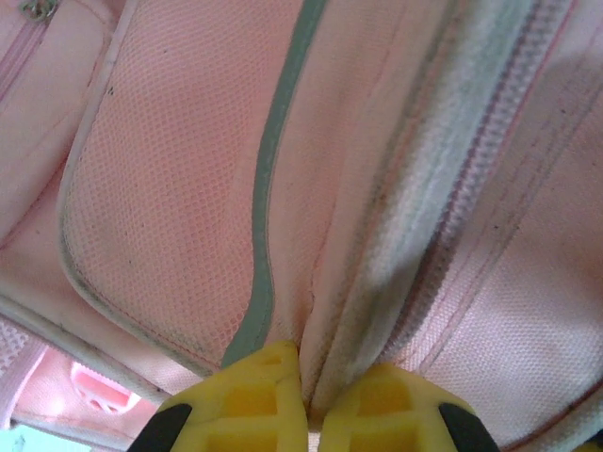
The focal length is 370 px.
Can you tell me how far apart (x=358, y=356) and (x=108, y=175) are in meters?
0.089

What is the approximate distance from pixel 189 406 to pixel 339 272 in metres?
0.035

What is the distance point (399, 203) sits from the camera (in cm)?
6.4

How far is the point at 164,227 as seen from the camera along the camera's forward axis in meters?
0.108

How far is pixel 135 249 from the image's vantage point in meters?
0.110

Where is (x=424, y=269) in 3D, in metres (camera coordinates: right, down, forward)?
(0.024, 0.008, 0.070)

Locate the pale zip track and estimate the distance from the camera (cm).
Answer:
[443,189], 6.5 cm

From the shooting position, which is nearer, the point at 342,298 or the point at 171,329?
the point at 342,298

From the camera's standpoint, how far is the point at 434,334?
0.085 m

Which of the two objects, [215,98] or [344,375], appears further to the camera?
[215,98]

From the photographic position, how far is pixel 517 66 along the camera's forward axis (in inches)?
2.39

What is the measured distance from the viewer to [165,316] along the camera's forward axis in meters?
0.107

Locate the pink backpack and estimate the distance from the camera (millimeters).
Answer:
(170, 189), 108 millimeters

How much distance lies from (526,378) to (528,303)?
0.059ft

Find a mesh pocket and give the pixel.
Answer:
[159, 244]

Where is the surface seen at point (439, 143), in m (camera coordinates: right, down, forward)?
(0.023, -0.014, 0.062)

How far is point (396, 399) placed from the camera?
0.225 ft

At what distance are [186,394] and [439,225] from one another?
55 millimetres

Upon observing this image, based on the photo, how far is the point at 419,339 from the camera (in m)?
0.085

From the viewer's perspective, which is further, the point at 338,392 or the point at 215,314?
the point at 215,314
